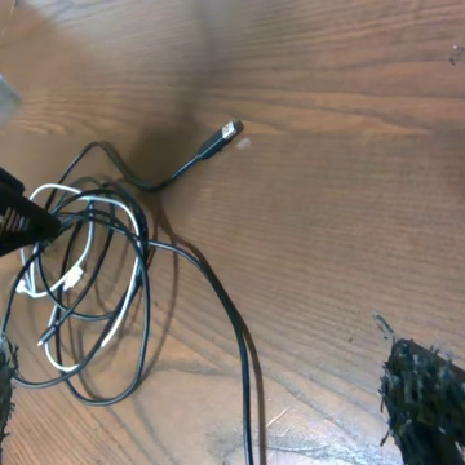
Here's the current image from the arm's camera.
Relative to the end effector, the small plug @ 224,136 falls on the right.
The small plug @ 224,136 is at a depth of 35.2 cm.
